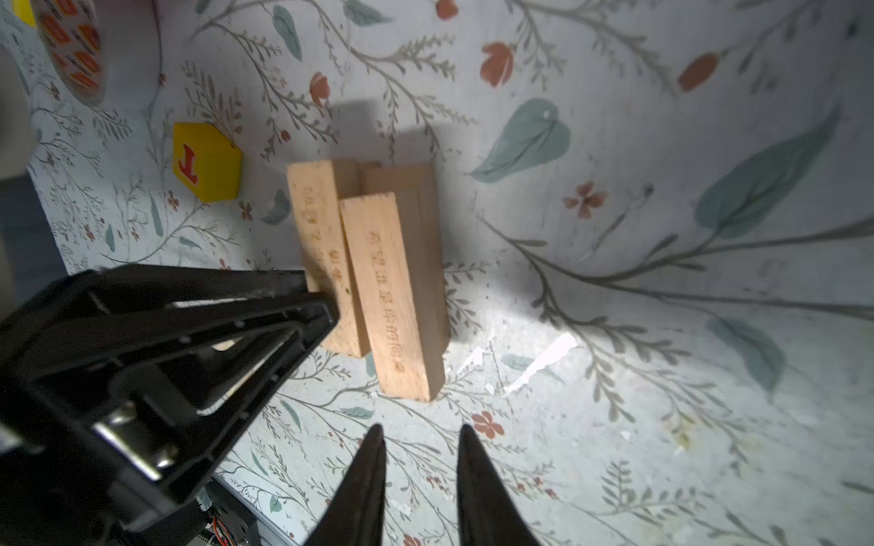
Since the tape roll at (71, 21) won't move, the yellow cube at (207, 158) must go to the left in the image to meet it.
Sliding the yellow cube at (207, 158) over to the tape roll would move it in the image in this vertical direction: up.
